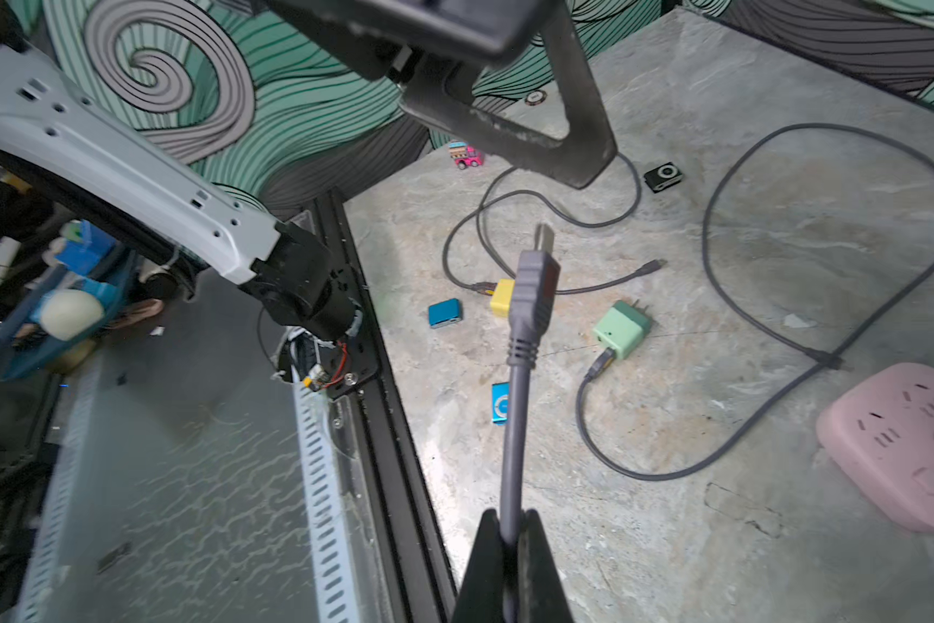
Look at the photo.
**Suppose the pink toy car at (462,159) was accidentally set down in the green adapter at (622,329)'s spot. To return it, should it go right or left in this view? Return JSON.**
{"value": "left"}

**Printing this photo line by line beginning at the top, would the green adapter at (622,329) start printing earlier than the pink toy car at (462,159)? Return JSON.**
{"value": "no"}

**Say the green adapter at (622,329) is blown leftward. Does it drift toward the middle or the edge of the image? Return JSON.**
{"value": "the middle"}

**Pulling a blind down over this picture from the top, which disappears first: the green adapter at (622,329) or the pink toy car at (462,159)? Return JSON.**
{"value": "the pink toy car"}

